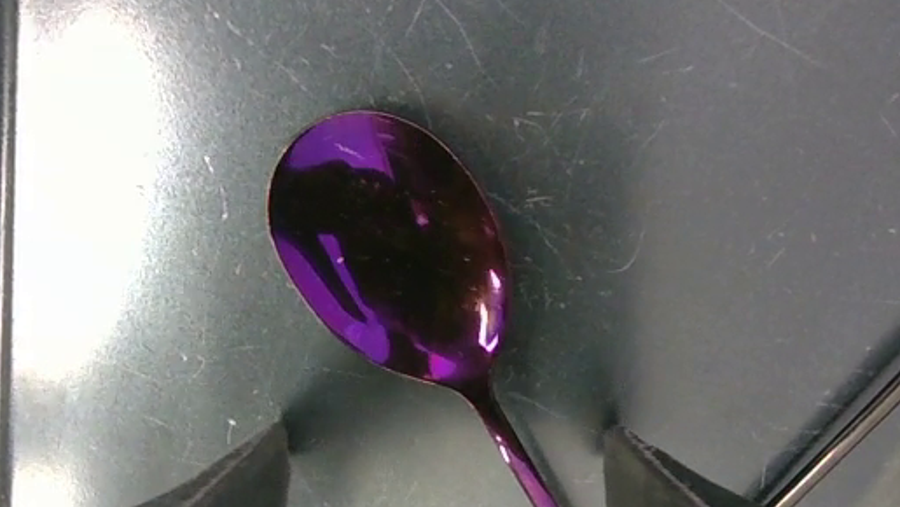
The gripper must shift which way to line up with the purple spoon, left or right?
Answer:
Left
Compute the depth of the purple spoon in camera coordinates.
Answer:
12.3 cm
